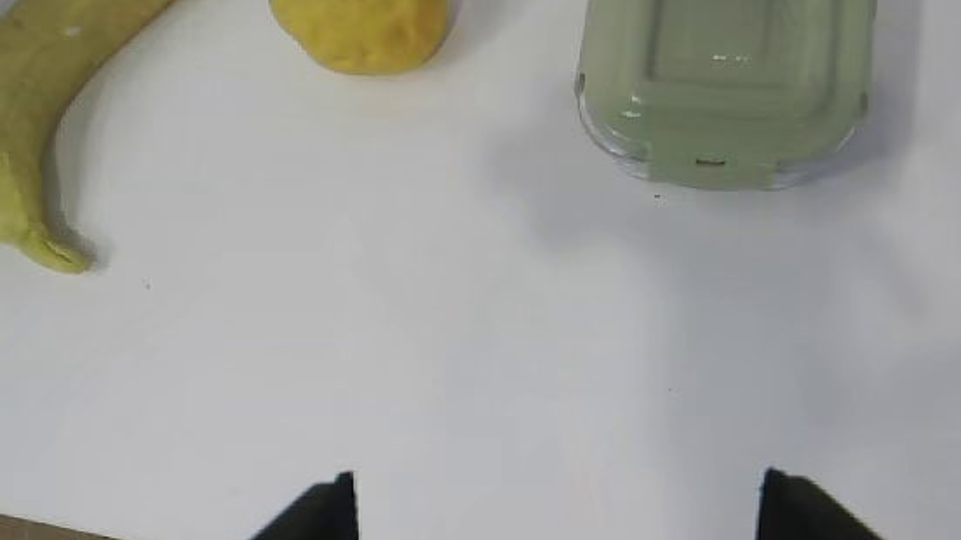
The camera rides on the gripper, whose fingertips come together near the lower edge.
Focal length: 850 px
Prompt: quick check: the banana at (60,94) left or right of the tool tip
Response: left

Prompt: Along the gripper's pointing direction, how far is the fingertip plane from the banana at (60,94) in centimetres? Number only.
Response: 31.8

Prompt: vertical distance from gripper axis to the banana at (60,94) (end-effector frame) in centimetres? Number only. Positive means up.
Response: 1.9

